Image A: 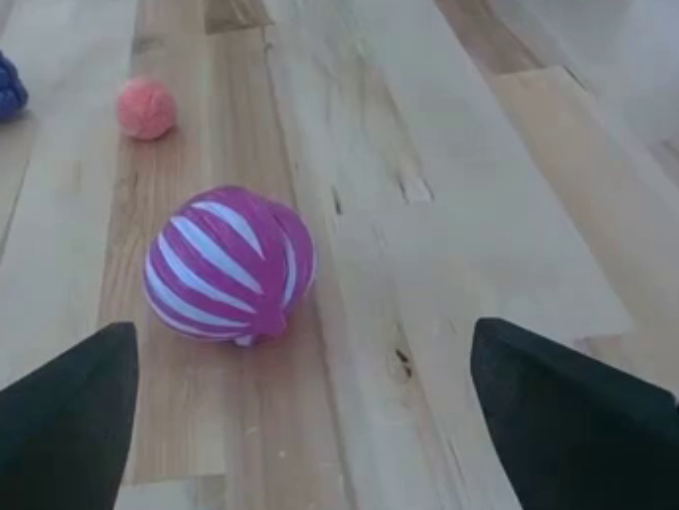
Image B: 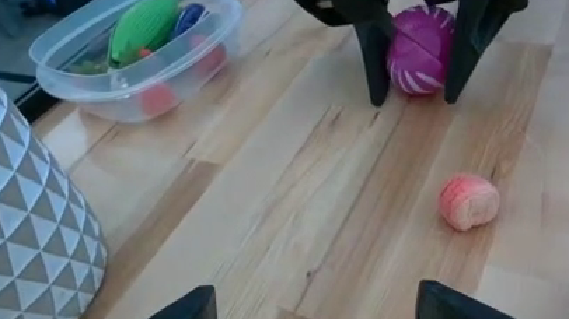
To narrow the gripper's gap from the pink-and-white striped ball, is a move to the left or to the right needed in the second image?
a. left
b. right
b
